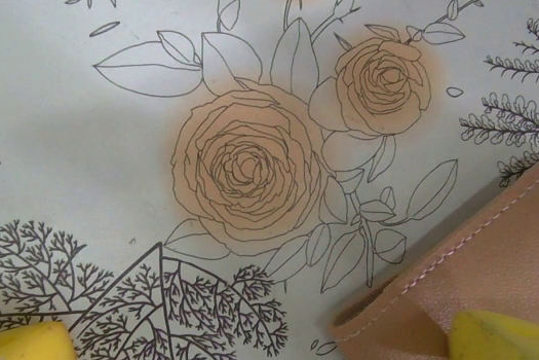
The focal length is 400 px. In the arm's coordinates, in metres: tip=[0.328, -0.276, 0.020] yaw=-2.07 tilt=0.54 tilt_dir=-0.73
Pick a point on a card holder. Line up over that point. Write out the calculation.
Card holder: at (506, 262)
Spot straight below the gripper: (253, 329)
Offset right in the picture ≈ 0.061 m
Offset up in the picture ≈ 0.016 m
Picture right, in the arm's axes = (cos(yaw), sin(yaw)) = (cos(-2.07), sin(-2.07)) = (-0.479, -0.878)
Picture up, in the arm's axes = (-sin(yaw), cos(yaw)) = (0.878, -0.479)
Move = offset right × picture right + offset up × picture up = 0.061 × (-0.479, -0.878) + 0.016 × (0.878, -0.479) = (-0.015, -0.061) m
New position = tip + move = (0.328, -0.276) + (-0.015, -0.061) = (0.313, -0.337) m
Length of the move = √((-0.015)² + (-0.061)²) = 0.063 m
Lined up before the move (within 0.02 m)? 0.063 ≥ 0.02, so no
